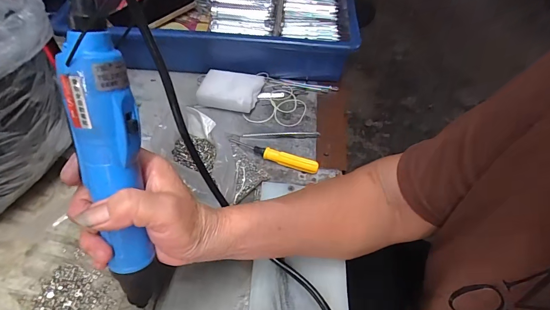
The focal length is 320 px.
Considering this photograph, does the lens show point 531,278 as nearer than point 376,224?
Yes

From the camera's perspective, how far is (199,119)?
40.7 centimetres

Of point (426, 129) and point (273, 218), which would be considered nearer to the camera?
point (273, 218)

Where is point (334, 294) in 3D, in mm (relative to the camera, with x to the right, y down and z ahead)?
(58, 135, 311)

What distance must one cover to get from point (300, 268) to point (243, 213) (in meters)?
0.098

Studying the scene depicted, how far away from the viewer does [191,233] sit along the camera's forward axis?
0.228 metres

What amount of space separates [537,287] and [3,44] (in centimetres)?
39.2

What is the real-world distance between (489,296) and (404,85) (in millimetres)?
1206

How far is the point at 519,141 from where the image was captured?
0.652 feet

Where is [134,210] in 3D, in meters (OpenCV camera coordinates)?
(-0.087, 0.034, 0.198)

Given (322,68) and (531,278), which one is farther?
(322,68)

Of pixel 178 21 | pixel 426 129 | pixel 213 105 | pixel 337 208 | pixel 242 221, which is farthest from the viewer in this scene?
pixel 426 129

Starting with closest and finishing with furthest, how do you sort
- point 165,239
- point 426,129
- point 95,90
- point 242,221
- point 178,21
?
1. point 95,90
2. point 165,239
3. point 242,221
4. point 178,21
5. point 426,129

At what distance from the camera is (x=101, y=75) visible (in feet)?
0.575

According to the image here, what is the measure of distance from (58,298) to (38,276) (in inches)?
1.51

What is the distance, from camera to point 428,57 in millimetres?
1357

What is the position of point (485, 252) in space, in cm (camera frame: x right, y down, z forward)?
(14.7, 6.8, 22.5)

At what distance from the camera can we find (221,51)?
0.453 m

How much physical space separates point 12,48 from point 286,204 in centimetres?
24.4

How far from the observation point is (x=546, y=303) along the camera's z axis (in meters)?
0.182

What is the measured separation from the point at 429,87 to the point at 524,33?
0.522m

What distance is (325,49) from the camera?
42.8cm

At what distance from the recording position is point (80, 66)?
0.558 feet
